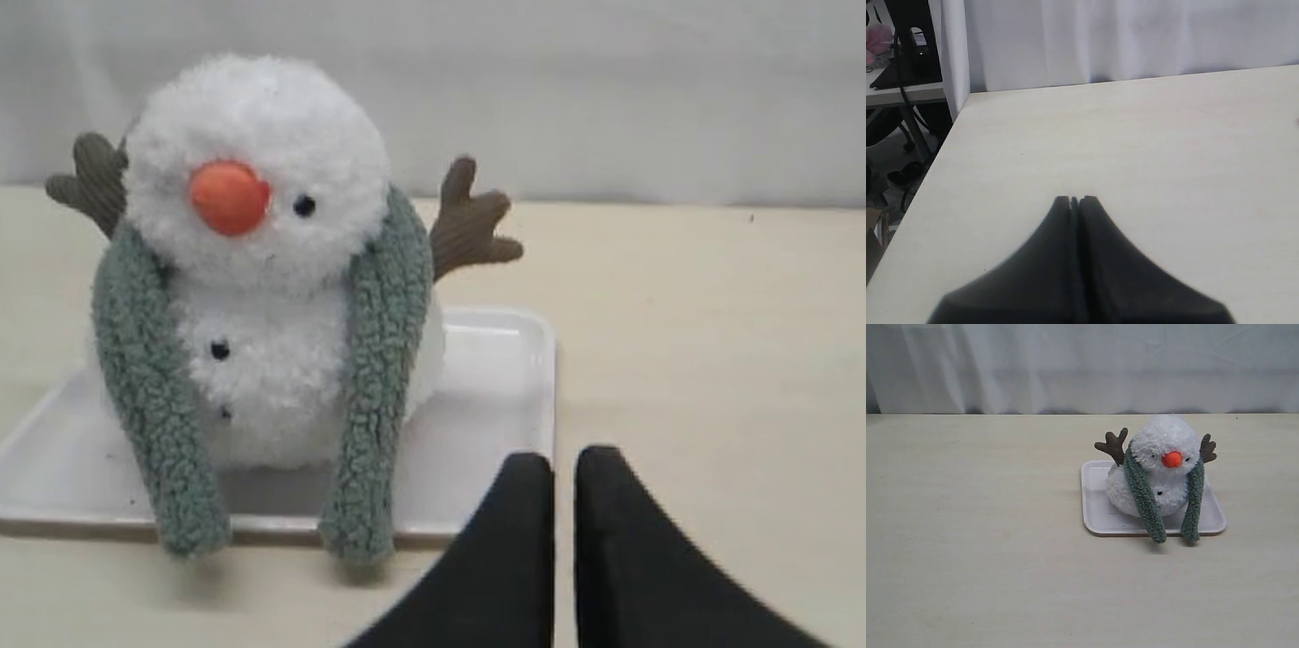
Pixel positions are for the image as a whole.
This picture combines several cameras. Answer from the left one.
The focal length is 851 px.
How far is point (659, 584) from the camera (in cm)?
7.9
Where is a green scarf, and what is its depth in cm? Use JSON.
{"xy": [380, 366], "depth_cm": 34.6}
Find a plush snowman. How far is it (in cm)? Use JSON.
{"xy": [274, 338], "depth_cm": 35.1}
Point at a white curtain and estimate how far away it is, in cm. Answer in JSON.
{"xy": [671, 54], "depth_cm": 64.8}
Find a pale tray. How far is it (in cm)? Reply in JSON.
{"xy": [493, 385], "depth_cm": 48.0}
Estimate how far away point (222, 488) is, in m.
0.399
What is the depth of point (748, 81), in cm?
65.7
